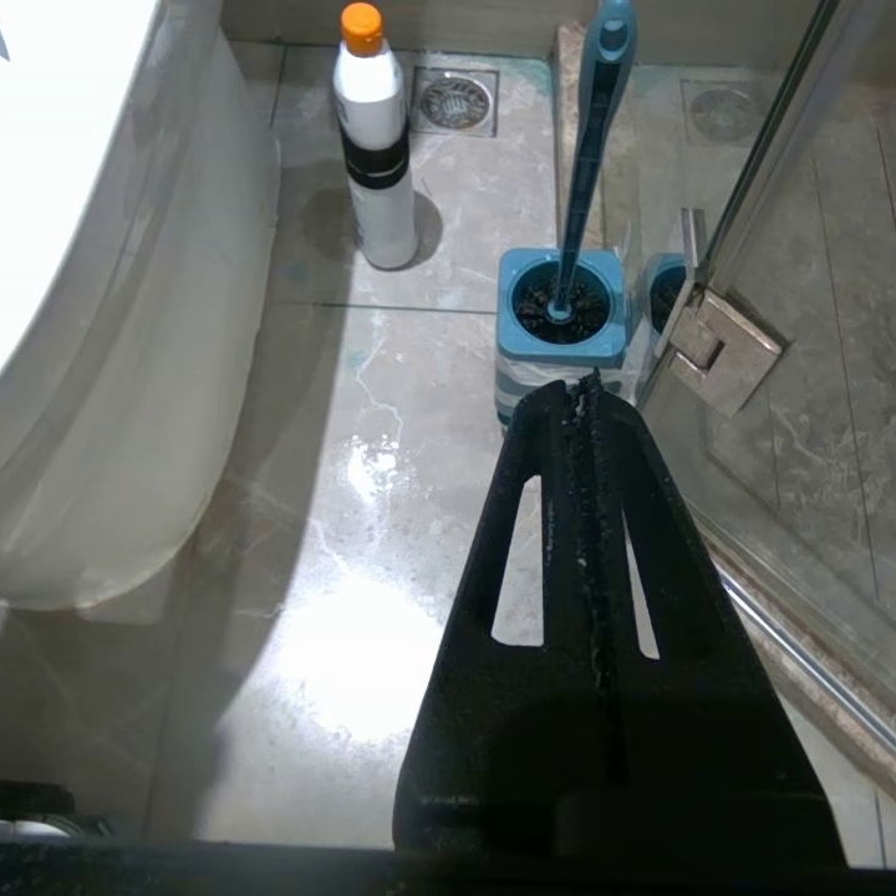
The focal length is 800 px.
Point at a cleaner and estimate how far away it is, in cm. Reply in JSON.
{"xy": [367, 79], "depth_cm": 64.5}
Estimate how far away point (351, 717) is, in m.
0.67
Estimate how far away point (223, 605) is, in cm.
69.8
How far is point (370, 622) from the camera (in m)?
0.70
